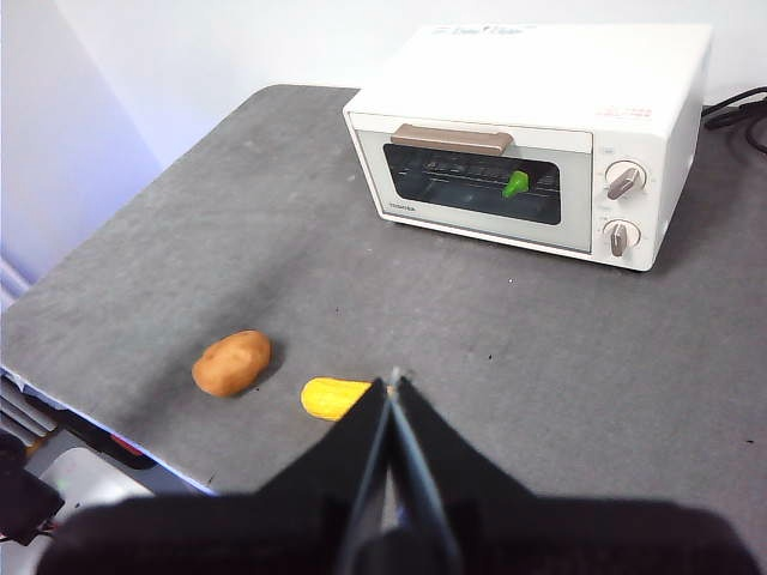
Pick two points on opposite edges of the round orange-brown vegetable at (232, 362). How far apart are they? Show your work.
Real span ≈ 6.4 cm
Endpoints: (218, 340), (248, 385)
Apparent span = √((248 − 218)² + (385 − 340)²) = 54 px
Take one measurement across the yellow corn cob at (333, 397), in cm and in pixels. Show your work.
Real span ≈ 4.4 cm
Endpoints: (331, 420), (336, 378)
Apparent span = √((336 − 331)² + (420 − 378)²) = 42 px
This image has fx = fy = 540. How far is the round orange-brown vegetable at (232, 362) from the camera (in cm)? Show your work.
Depth = focal length × real span ÷ apparent span = 540 × 6.4 ÷ 54 = 64.0 cm
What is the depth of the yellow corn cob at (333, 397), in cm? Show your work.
Depth = focal length × real span ÷ apparent span = 540 × 4.4 ÷ 42 = 56.6 cm
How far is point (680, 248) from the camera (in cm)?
64.1
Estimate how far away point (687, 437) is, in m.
0.50
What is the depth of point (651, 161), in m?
0.50
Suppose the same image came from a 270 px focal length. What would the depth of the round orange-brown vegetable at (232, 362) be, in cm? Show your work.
Depth = focal length × real span ÷ apparent span = 270 × 6.4 ÷ 54 = 32.0 cm
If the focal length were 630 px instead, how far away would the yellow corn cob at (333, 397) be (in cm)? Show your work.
Depth = focal length × real span ÷ apparent span = 630 × 4.4 ÷ 42 = 66.0 cm
